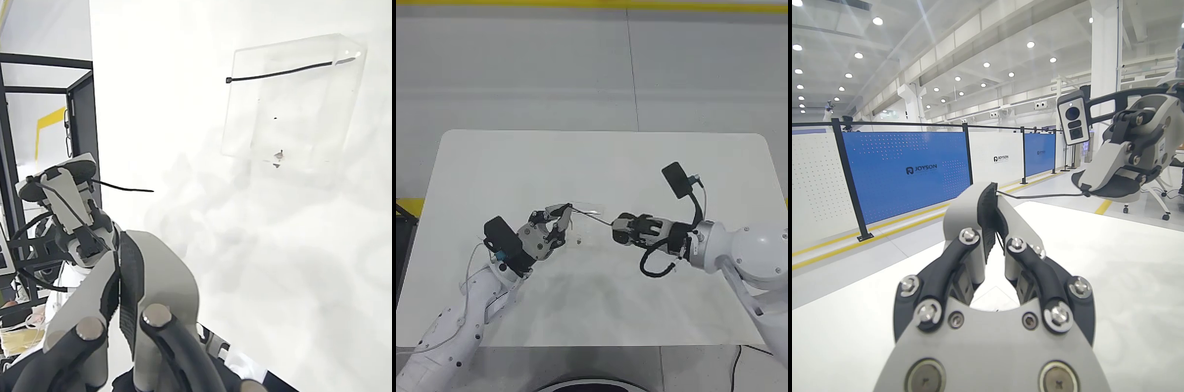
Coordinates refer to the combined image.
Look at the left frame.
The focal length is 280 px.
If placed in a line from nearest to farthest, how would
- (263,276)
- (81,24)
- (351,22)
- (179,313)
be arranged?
(179,313) → (351,22) → (263,276) → (81,24)

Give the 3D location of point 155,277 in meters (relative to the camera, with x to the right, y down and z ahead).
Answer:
(-0.014, 0.028, 0.091)

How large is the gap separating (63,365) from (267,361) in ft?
1.126

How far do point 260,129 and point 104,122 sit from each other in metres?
0.368

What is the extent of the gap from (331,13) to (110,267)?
0.274 m

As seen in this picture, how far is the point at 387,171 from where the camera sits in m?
0.246

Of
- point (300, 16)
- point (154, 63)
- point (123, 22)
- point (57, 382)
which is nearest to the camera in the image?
point (57, 382)

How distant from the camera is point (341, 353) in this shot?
0.917ft

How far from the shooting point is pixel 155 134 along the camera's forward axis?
1.486ft

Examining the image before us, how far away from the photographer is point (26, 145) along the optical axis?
3.160 metres

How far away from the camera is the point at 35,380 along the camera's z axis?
0.055 meters

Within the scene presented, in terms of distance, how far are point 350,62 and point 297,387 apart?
1.052 ft

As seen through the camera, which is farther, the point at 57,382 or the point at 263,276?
the point at 263,276

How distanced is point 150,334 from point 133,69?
0.478 metres

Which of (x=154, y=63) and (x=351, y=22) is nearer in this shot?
(x=351, y=22)

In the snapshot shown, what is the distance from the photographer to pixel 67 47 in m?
1.901

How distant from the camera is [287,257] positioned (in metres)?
0.313

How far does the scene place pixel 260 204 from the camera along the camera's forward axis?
33.1cm

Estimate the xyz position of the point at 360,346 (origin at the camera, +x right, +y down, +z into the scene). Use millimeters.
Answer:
(147, 135, 266)

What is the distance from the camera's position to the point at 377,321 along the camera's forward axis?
0.256m

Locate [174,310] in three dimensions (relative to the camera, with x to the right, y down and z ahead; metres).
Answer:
(-0.007, 0.037, 0.086)

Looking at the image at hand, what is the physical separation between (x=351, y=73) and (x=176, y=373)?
0.267 meters

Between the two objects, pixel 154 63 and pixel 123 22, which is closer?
pixel 154 63
